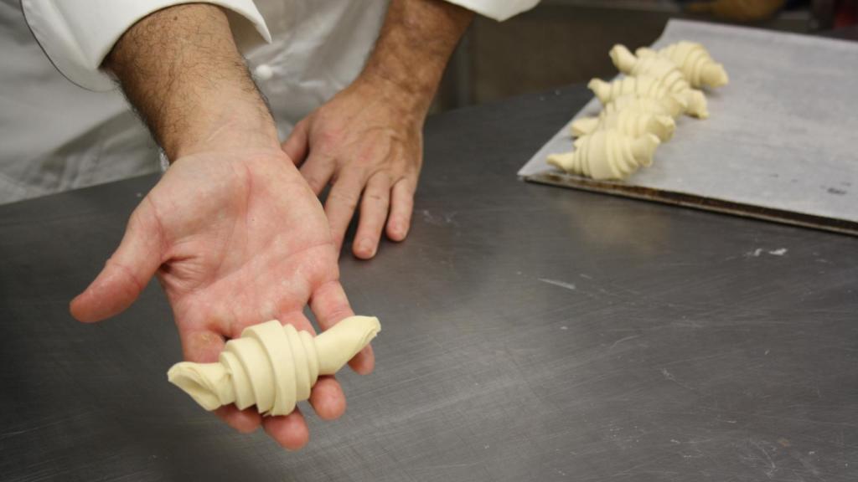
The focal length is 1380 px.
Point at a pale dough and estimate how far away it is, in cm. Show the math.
Pixel: (272, 365)
Edge pixels: (184, 390), (380, 329)
Apparent span = sqrt((380 - 184)^2 + (390 - 329)^2) = 205 px
Actual span: about 11.8 cm
Depth = focal length * actual span / apparent span = 1380 * 11.8 / 205 = 79.4 cm
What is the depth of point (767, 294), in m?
0.986
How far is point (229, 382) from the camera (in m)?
0.782
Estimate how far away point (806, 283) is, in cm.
100.1
